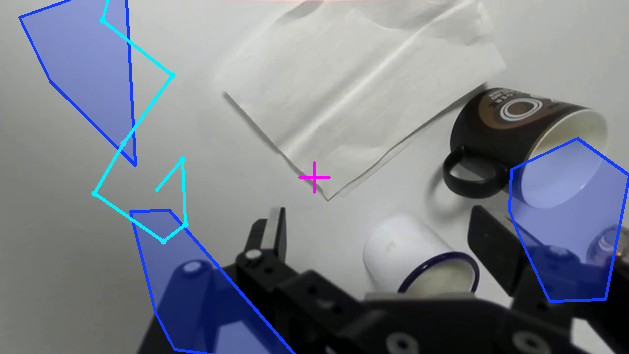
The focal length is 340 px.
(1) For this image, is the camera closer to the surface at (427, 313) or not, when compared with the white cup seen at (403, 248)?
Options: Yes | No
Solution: Yes
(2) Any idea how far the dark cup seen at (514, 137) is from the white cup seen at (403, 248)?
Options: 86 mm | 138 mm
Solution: 138 mm
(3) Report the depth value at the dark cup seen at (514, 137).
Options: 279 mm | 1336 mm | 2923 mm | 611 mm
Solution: 279 mm
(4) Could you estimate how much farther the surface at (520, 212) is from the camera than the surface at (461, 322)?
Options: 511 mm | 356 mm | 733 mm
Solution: 356 mm
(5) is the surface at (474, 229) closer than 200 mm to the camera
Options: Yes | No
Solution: Yes
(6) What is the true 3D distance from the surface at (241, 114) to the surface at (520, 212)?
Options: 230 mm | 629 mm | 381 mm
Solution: 381 mm
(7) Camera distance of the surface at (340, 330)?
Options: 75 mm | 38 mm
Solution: 75 mm
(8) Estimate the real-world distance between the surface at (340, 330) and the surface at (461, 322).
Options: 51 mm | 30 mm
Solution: 30 mm
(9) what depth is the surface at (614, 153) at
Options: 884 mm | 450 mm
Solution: 450 mm
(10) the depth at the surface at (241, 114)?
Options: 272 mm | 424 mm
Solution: 272 mm
